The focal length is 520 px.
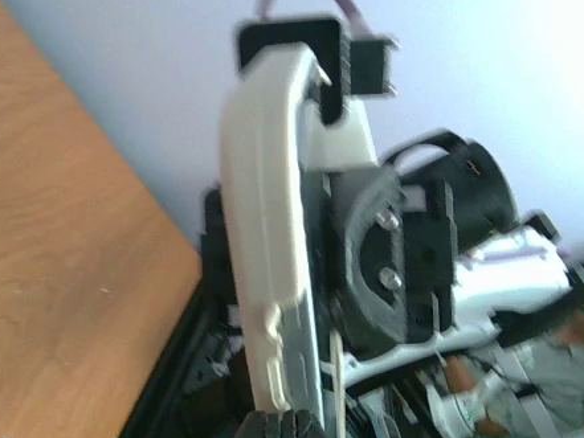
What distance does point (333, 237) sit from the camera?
131 millimetres

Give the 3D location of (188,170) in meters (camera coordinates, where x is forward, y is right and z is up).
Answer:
(0.758, -0.151, 0.071)

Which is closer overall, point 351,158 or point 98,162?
point 351,158

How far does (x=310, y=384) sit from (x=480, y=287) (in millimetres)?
330

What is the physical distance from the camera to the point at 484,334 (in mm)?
496

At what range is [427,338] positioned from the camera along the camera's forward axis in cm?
19.7

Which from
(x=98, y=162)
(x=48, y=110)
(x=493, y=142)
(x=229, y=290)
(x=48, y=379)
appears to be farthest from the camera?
(x=493, y=142)

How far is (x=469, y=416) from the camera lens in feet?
4.566

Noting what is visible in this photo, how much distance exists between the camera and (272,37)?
0.641 ft

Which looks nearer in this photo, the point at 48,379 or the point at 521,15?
the point at 48,379

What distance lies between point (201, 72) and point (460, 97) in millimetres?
344

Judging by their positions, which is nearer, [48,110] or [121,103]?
[48,110]

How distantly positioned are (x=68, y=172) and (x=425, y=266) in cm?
49.7

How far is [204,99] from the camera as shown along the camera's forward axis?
28.46 inches

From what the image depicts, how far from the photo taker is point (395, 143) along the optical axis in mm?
726

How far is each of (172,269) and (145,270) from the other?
6.2cm

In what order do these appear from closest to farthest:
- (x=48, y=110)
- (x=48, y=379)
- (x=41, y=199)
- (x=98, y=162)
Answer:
(x=48, y=379) < (x=41, y=199) < (x=48, y=110) < (x=98, y=162)

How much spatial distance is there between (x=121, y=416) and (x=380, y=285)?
0.373 meters

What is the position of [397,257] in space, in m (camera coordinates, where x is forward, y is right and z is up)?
(0.181, 0.037, -0.014)

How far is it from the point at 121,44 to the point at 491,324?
57.9 centimetres

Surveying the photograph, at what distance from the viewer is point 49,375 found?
413mm

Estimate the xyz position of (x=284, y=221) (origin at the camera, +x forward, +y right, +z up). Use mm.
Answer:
(82, -1, 0)

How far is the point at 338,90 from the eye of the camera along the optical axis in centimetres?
20.2
